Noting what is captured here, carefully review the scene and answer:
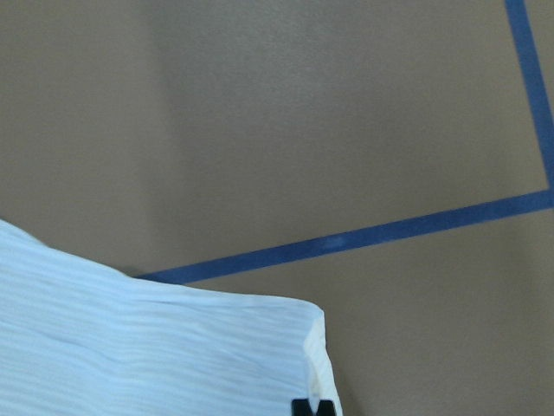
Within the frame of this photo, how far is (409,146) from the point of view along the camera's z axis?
8.91 inches

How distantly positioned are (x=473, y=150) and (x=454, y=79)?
4.2 centimetres

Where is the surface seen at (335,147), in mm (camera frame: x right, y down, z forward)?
(33, -34, 230)

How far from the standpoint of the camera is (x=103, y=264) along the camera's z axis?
0.239m

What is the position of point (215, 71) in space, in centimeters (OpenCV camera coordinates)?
(-3.7, -8.0, 23.7)

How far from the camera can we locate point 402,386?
22.3 cm

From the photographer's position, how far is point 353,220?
22.8cm

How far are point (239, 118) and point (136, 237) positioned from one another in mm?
93

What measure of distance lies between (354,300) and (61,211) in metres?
0.183

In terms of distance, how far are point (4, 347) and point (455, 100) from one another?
300 millimetres

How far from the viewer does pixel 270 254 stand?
0.757 feet

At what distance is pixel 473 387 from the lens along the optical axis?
0.721 feet

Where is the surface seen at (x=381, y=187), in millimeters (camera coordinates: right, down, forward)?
(59, -11, 227)

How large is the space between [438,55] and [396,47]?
24mm

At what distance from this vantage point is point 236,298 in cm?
23.0

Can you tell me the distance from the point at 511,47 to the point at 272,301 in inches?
7.72

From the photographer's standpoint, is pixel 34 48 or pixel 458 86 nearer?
pixel 458 86

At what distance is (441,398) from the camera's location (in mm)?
221

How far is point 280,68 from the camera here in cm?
23.3
